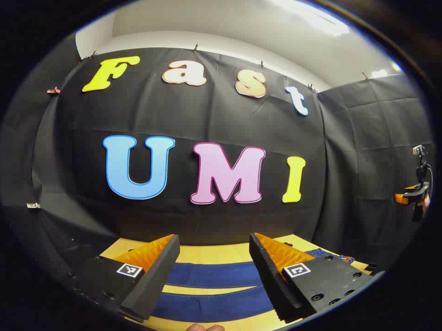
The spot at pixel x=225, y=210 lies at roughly 59.0 cm from the camera.
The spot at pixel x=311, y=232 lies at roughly 66.3 cm from the camera.
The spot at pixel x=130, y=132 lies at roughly 48.4 cm from the camera.
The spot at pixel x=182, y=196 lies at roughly 54.7 cm from the camera.
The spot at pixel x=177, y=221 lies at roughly 54.5 cm from the camera.
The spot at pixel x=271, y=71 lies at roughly 64.0 cm from the camera.
